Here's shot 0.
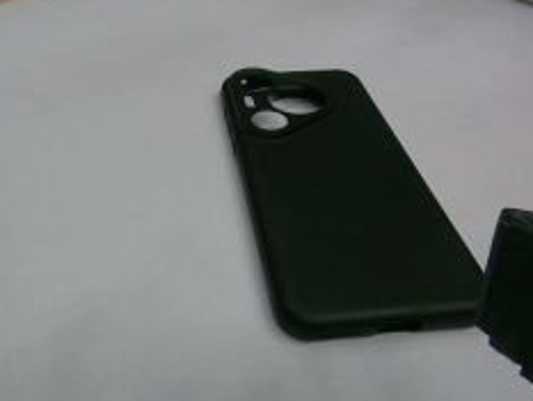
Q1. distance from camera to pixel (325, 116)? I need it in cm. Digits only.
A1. 25

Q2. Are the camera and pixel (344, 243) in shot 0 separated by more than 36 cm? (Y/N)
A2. N

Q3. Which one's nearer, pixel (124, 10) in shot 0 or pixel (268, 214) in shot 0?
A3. pixel (268, 214) in shot 0

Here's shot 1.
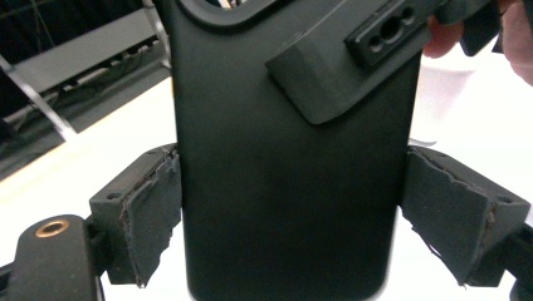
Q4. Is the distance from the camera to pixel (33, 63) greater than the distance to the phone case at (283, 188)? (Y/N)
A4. Y

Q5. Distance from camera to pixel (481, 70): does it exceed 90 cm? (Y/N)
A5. N

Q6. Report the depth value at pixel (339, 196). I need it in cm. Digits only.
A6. 8

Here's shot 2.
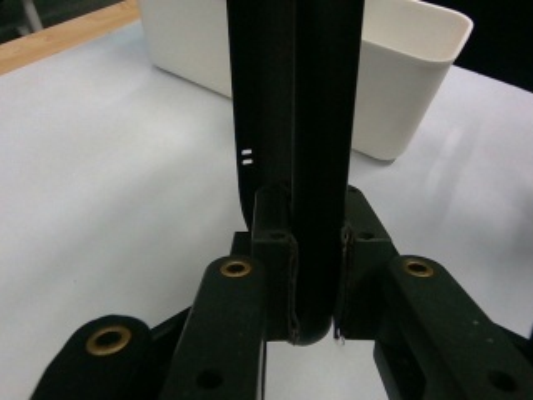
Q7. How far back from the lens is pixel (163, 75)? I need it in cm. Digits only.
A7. 36

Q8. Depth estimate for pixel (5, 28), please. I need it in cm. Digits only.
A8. 165

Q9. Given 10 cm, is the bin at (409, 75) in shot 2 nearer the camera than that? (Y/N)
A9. N

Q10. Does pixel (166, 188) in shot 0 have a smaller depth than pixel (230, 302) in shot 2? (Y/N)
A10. N

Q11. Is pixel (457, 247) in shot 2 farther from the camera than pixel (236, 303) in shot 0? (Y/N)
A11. Y

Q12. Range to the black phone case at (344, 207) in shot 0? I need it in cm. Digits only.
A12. 21

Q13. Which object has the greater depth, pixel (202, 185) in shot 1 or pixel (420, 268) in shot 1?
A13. pixel (420, 268) in shot 1

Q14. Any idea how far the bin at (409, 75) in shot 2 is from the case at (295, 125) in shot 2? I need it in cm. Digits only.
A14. 20

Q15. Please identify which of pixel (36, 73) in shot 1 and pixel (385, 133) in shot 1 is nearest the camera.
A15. pixel (385, 133) in shot 1

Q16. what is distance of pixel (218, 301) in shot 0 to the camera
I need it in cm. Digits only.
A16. 18

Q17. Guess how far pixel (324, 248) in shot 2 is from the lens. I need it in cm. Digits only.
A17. 8

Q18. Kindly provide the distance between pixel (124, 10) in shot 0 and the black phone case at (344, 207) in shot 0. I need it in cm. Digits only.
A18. 25

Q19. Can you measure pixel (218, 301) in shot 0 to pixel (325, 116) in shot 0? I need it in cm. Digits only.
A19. 12

